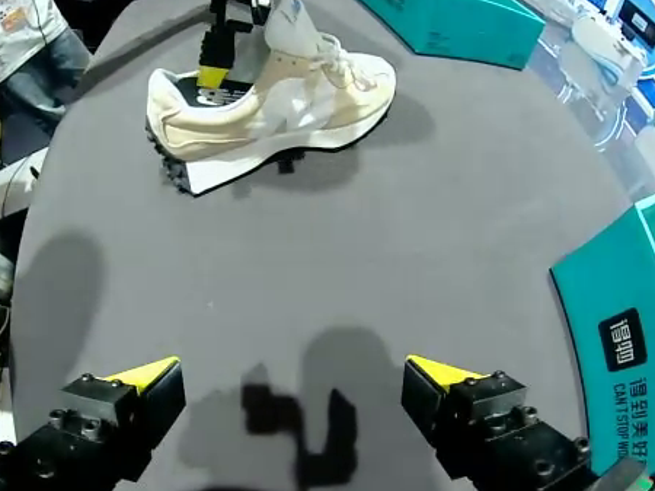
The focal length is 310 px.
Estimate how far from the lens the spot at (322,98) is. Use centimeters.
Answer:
Depth: 27.9 cm.
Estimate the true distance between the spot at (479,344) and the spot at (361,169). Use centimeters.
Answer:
21.0 cm or so.
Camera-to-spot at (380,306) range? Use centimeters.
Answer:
25.5 cm or so.
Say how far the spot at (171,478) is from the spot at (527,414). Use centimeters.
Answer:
Roughly 25.0 cm in a straight line.
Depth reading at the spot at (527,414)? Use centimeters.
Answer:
Roughly 6.7 cm from the viewpoint.
